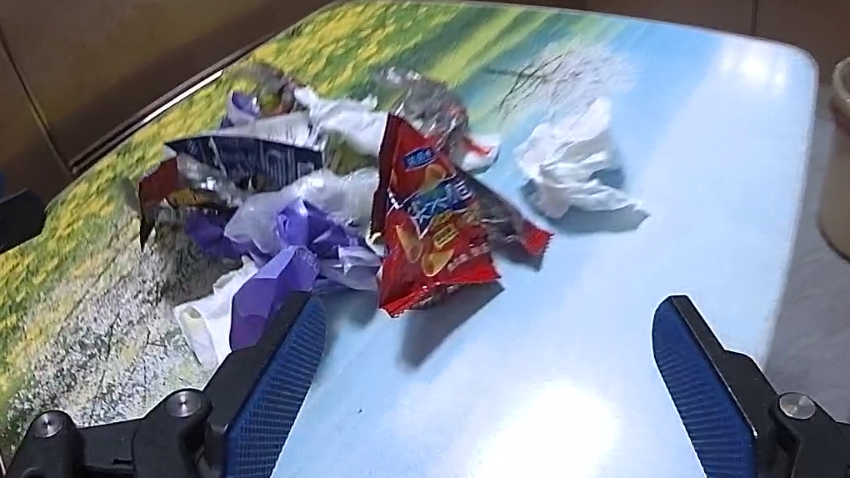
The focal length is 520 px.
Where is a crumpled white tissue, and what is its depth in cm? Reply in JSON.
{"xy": [577, 172], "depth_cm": 26.0}
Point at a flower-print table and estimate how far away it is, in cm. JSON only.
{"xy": [561, 430], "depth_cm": 18.2}
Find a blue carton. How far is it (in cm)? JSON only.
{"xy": [252, 163], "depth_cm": 29.1}
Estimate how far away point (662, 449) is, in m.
0.166
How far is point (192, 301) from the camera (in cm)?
26.4
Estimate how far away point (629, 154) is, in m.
0.307
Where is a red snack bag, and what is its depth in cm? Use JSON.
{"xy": [436, 230], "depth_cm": 23.2}
